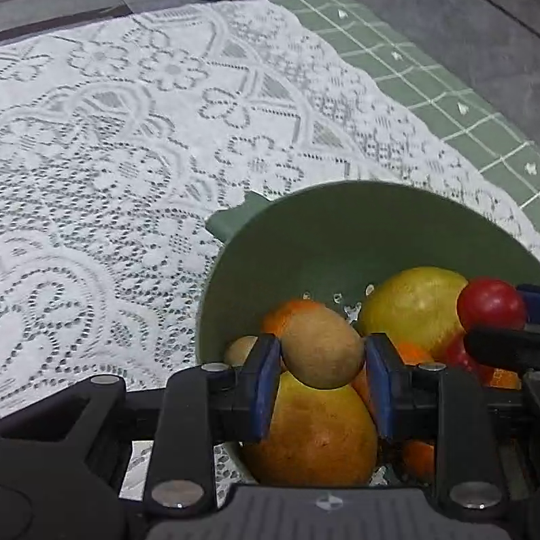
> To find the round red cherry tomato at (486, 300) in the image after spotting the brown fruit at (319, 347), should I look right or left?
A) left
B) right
B
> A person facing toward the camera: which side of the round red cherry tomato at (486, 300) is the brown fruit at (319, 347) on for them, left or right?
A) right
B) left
A
